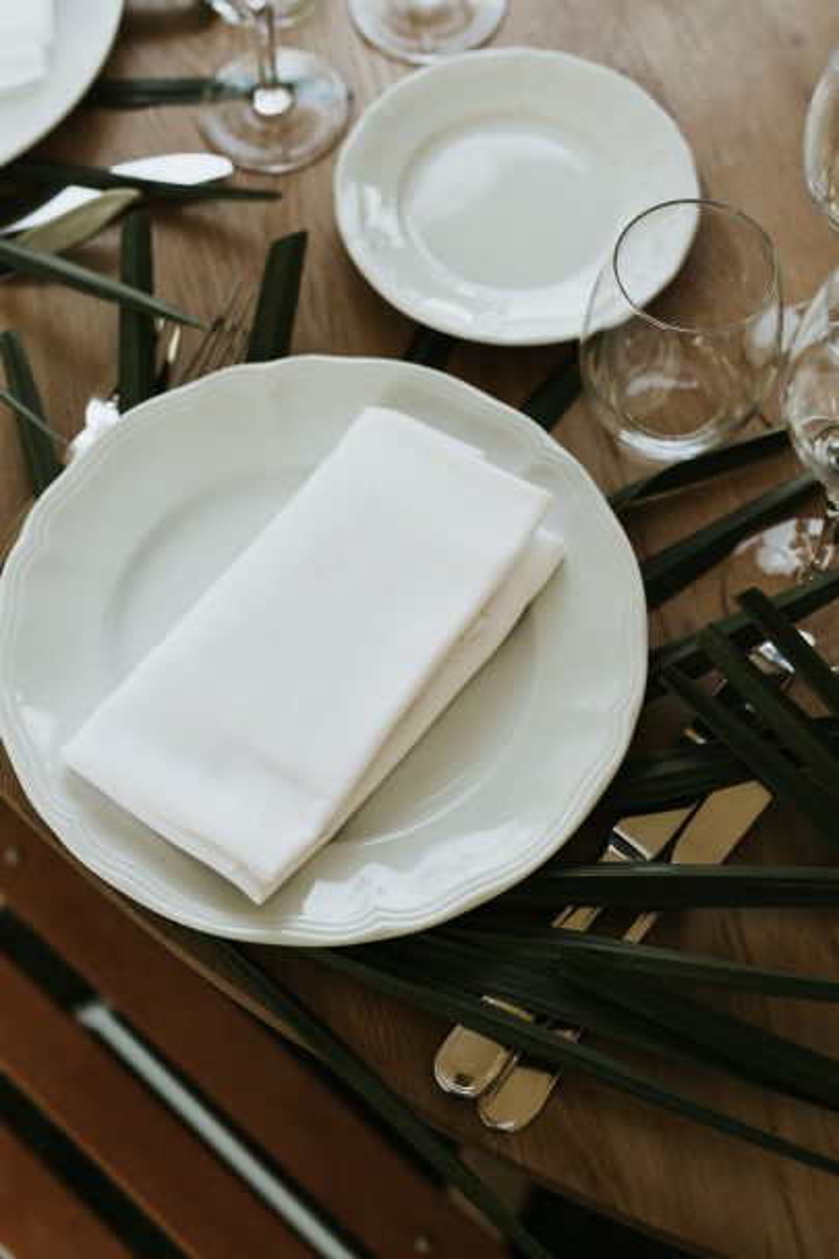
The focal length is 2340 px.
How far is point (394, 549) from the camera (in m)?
0.96
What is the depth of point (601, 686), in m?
0.94
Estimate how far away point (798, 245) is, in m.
1.08
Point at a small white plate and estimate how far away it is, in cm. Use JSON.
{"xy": [506, 189], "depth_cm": 109.5}
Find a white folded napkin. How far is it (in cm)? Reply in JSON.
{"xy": [322, 649], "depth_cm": 93.5}
